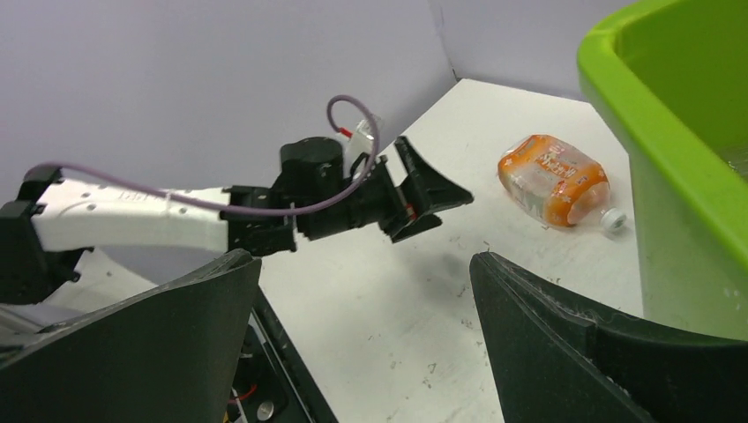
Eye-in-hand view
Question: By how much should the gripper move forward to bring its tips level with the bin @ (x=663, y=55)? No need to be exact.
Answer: Around 13 cm forward.

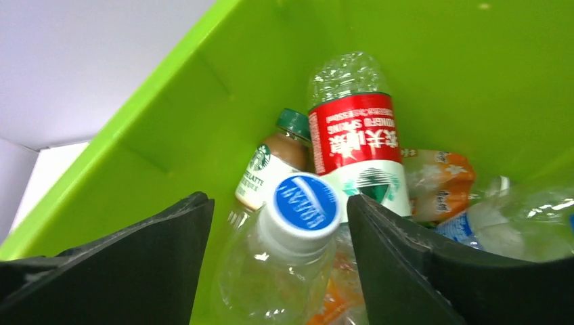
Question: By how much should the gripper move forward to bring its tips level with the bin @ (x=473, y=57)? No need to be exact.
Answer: Around 9 cm forward.

